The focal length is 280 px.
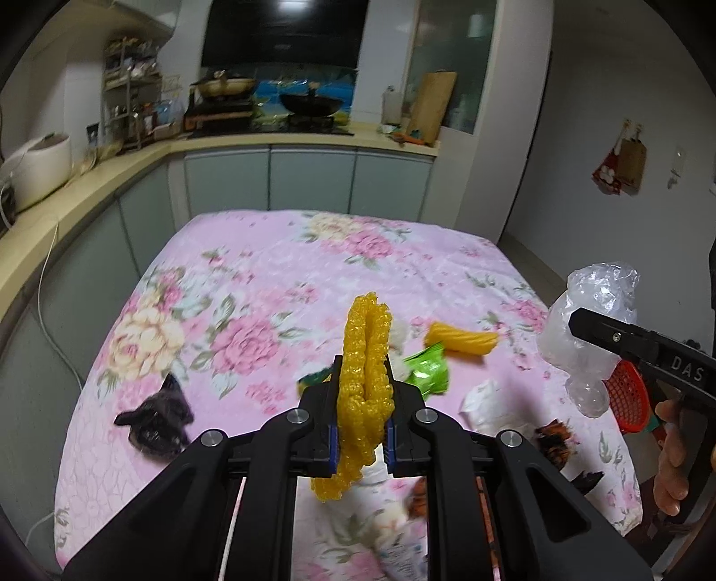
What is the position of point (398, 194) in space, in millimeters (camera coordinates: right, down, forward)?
(197, -487, 1237)

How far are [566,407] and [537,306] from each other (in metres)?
0.203

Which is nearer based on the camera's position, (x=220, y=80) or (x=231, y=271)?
(x=231, y=271)

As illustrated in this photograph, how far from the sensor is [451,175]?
1069 millimetres

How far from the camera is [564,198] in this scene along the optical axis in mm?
1666

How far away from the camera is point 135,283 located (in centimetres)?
63.6

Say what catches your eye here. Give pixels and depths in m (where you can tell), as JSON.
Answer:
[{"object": "black bag", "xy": [155, 418], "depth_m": 0.146}, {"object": "worktop", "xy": [251, 286], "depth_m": 0.338}, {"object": "folded yellow foam net", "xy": [365, 380]}]

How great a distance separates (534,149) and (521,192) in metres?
0.451

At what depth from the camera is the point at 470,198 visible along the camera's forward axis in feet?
3.394

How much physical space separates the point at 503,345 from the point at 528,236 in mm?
2359

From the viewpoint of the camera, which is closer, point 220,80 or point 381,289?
point 381,289

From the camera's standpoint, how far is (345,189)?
115.3 centimetres

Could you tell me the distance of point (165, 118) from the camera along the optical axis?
93.8 centimetres

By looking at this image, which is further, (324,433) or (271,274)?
(271,274)

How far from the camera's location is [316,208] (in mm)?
1174

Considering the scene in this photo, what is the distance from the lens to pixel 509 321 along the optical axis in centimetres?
35.6

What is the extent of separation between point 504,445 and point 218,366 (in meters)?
0.257

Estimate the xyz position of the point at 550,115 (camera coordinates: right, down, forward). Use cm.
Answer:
(163.8, -154.5, 151.6)
